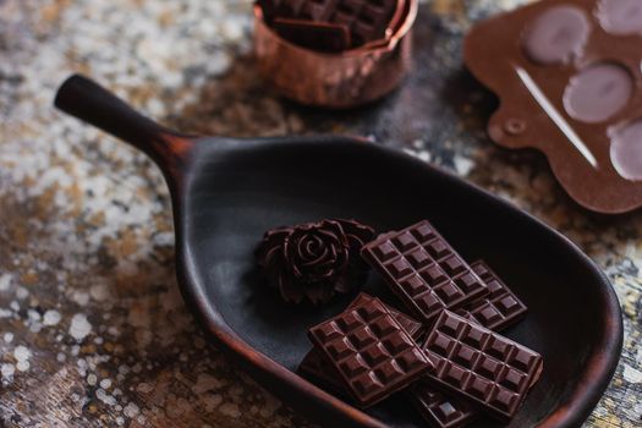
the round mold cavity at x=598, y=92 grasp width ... 0.028 m
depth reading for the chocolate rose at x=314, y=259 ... 0.467 m
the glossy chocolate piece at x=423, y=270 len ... 0.040 m
